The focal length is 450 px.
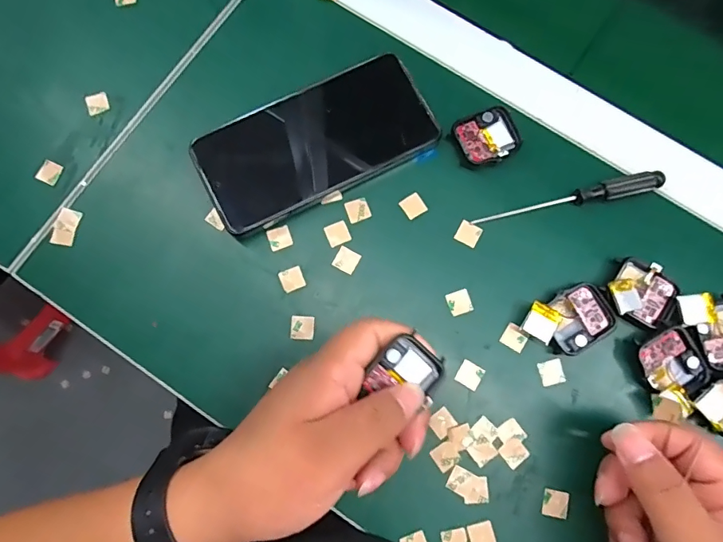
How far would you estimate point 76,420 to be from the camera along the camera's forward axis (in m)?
0.97

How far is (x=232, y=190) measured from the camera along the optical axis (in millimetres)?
308

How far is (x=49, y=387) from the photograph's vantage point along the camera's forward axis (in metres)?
0.97

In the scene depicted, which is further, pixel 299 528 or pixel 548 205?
pixel 548 205

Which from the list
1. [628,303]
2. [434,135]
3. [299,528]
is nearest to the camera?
[299,528]

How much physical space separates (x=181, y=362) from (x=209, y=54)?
0.23 m

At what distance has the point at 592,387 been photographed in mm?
295

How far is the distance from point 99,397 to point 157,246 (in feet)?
2.80

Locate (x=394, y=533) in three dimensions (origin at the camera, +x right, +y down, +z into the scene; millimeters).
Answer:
(20, 163, 282)

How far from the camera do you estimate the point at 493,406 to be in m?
0.29

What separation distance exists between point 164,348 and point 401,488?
0.586ft

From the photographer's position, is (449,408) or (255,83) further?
(255,83)

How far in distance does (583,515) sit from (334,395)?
18.6 centimetres

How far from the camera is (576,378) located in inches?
11.70

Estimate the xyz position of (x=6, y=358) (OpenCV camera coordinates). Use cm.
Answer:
(-68.7, 16.9, 88.0)

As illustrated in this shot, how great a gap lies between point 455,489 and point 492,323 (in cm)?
10.8

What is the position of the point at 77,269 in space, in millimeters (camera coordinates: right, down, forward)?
(-194, -1, 311)

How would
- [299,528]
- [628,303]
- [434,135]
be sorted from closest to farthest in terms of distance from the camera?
[299,528]
[628,303]
[434,135]

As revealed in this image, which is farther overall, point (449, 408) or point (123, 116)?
point (123, 116)

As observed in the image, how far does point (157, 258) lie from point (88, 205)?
66mm

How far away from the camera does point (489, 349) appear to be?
0.990 feet

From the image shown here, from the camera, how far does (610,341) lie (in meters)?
0.29

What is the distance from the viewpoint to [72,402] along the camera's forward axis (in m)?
0.97
